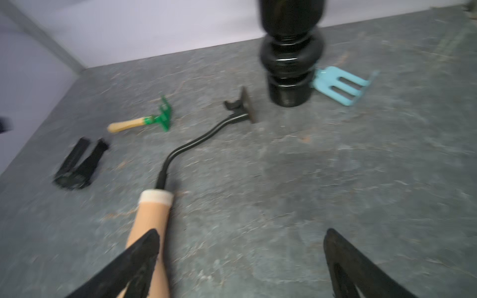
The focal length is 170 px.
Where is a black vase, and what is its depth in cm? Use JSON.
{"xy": [294, 44], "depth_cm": 23.5}
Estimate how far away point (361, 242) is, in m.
0.207
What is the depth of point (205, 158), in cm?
31.9
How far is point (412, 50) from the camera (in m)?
0.321
